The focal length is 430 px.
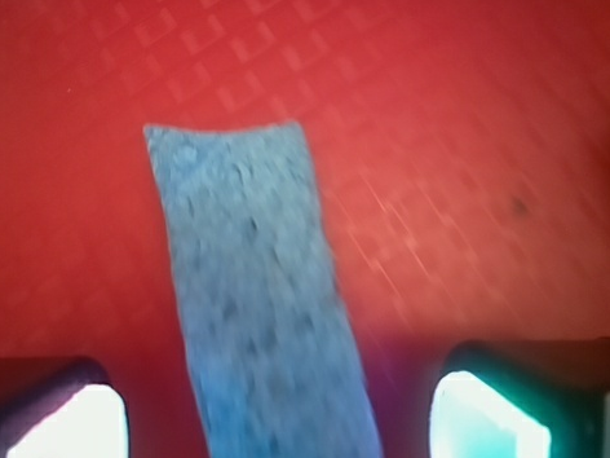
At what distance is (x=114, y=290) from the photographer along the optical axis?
10.1 cm

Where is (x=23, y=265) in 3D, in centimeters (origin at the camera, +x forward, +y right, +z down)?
(10.1, -7.2, 1.0)

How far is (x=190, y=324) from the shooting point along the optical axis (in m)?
0.10

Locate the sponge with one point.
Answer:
(255, 342)

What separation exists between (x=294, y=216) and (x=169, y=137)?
38mm

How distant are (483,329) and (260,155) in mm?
67

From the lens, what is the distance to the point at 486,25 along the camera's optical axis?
0.373 ft

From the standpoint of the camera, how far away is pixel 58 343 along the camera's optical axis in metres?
0.10

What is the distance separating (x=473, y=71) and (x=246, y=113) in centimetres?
5.9

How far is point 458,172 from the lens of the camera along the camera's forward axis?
0.354 feet

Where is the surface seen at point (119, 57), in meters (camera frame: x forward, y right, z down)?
(0.112, -0.051, -0.048)

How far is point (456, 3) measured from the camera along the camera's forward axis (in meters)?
0.12

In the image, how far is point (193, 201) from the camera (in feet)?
0.34

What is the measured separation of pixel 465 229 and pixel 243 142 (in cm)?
5.8

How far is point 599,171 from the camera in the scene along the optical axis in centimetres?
10.8
